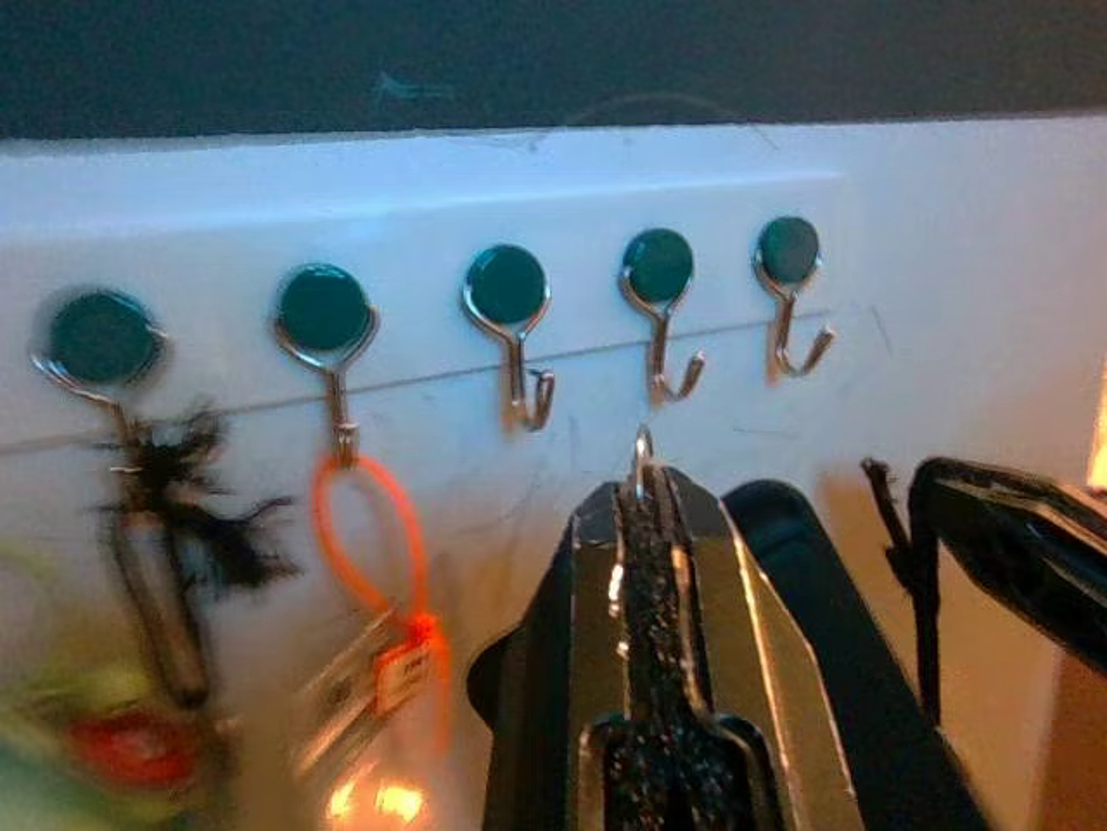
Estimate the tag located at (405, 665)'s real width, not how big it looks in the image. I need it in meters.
0.012 meters.
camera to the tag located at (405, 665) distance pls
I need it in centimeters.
17.2 centimeters.
